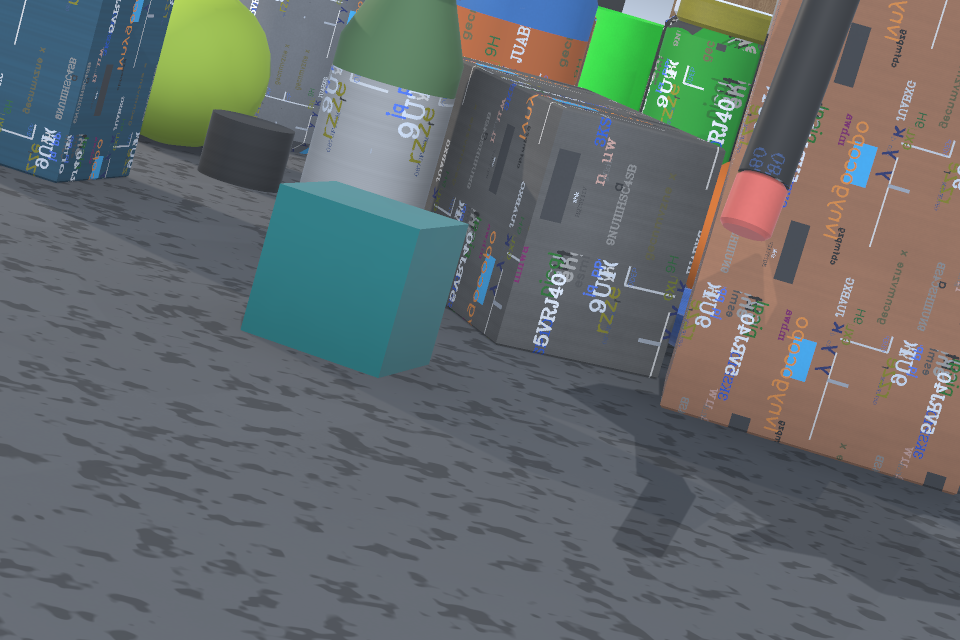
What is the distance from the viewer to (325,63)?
1.14 m

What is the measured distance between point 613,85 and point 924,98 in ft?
2.31

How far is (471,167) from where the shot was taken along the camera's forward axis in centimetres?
83.7

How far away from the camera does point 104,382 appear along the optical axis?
581 mm

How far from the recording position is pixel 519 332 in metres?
0.79

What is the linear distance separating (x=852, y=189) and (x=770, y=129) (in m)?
0.23

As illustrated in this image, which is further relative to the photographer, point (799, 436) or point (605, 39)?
point (605, 39)

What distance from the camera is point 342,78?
2.727ft

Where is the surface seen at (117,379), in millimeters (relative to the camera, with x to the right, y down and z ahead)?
(-88, 14, 588)

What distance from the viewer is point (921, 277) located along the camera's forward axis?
2.442 ft

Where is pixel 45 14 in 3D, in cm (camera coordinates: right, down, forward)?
(-15.3, -10.8, 85.2)

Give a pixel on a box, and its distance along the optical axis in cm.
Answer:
(570, 218), 78.3 cm

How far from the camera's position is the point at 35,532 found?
448mm

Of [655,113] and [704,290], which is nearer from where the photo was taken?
[704,290]

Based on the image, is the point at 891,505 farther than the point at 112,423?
Yes

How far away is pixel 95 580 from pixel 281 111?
0.72m

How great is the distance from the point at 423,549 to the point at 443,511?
3.8 centimetres

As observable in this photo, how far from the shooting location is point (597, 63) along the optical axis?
1432 mm
